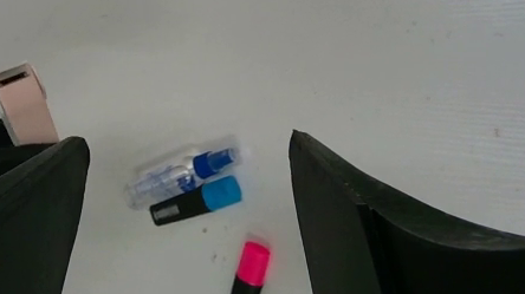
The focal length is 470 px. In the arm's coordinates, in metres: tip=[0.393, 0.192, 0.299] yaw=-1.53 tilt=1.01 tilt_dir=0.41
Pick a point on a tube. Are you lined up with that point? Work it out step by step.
Tube: pixel (181, 170)
Going straight down, the gripper lands at: (367, 115)
Error right in the picture ~ -0.167 m
Error up in the picture ~ -0.052 m
Picture right, in the arm's axes = (cos(yaw), sin(yaw)) = (cos(-1.53), sin(-1.53)) = (0.041, -0.999)
Picture up, in the arm's axes = (-sin(yaw), cos(yaw)) = (0.999, 0.041)
Move = error right * picture right + error up * picture up = -0.167 * (0.041, -0.999) + (-0.052) * (0.999, 0.041) = (-0.059, 0.165) m
Goal = tip + move = (0.393, 0.192) + (-0.059, 0.165) = (0.334, 0.357) m
Distance to move = sqrt((-0.059)**2 + 0.165**2) = 0.175 m
Lined up (within 0.02 m)? 0.175 >= 0.02, so no
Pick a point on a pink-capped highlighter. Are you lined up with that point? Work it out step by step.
Pink-capped highlighter: pixel (242, 293)
Going straight down, the gripper lands at: (367, 115)
Error right in the picture ~ -0.113 m
Error up in the picture ~ -0.165 m
Picture right, in the arm's axes = (cos(yaw), sin(yaw)) = (cos(-1.53), sin(-1.53)) = (0.041, -0.999)
Picture up, in the arm's axes = (-sin(yaw), cos(yaw)) = (0.999, 0.041)
Move = error right * picture right + error up * picture up = -0.113 * (0.041, -0.999) + (-0.165) * (0.999, 0.041) = (-0.169, 0.106) m
Goal = tip + move = (0.393, 0.192) + (-0.169, 0.106) = (0.224, 0.298) m
Distance to move = sqrt((-0.169)**2 + 0.106**2) = 0.199 m
Lined up (within 0.02 m)? 0.199 >= 0.02, so no
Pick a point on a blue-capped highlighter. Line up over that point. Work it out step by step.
Blue-capped highlighter: pixel (196, 201)
Going straight down, the gripper lands at: (367, 115)
Error right in the picture ~ -0.159 m
Error up in the picture ~ -0.083 m
Picture right, in the arm's axes = (cos(yaw), sin(yaw)) = (cos(-1.53), sin(-1.53)) = (0.041, -0.999)
Picture up, in the arm's axes = (-sin(yaw), cos(yaw)) = (0.999, 0.041)
Move = error right * picture right + error up * picture up = -0.159 * (0.041, -0.999) + (-0.083) * (0.999, 0.041) = (-0.089, 0.155) m
Goal = tip + move = (0.393, 0.192) + (-0.089, 0.155) = (0.304, 0.347) m
Distance to move = sqrt((-0.089)**2 + 0.155**2) = 0.179 m
Lined up to begin with (within 0.02 m)? 0.179 >= 0.02, so no
